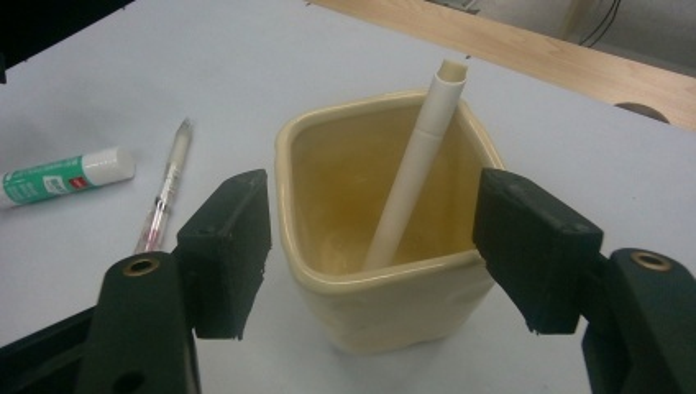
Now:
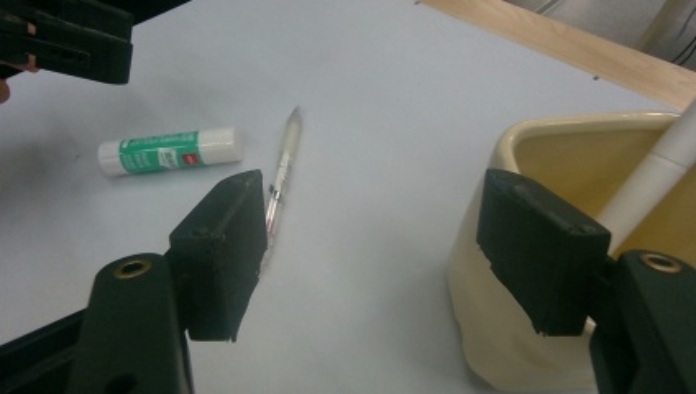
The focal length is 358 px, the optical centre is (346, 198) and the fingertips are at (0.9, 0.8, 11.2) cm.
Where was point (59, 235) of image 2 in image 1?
out of view
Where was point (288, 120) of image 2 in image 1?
[176, 133]
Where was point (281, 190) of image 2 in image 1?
[167, 200]
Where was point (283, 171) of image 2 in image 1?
[169, 183]
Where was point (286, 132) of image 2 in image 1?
[174, 144]
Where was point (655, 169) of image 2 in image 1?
[418, 141]
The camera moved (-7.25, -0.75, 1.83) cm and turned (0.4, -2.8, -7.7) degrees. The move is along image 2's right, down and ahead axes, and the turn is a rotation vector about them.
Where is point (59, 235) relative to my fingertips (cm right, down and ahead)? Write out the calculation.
Match in image 1: out of view, so can't triangulate
Depth by eye ≈ 24.0 cm
Right of the camera ≈ -19.5 cm
Down from the camera ≈ 2.5 cm
Offset = (right, down, depth) - fingertips = (-19.5, 2.5, 24.0) - (0.9, 0.8, 11.2) = (-20.4, 1.7, 12.8) cm
Is that point where the fingertips would close? no
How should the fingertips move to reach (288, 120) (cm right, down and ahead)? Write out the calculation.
Match in image 1: (176, 133)
Lens distortion: small
Corrected for the turn = (176, 133) rotated by (-0.4, 2.8, 7.7) degrees = (207, 116)
Shift in x = 207 - 288 = -81 px
Pixels from centre = 207 - 346 = -139 px
Depth = (focal length × move right - pixels from centre × move ahead) / shift = (358 × (-7.25) - (-139) × 1.83) / (-81) = (-2595.5 - (-254.37)) / (-81) = -2341.13 / (-81) = 28.9 cm
Right of the camera = (x - centre x) × depth / focal length = (288 - 346) × 28.9 / 358 = -4.7 cm
Down from the camera = (y - centre y) × depth / focal length = (120 - 198) × 28.9 / 358 = -6.3 cm
Offset = (right, down, depth) - fingertips = (-4.7, -6.3, 28.9) - (0.9, 0.8, 11.2) = (-5.6, -7.1, 17.7) cm
Is that point where the fingertips would close? no
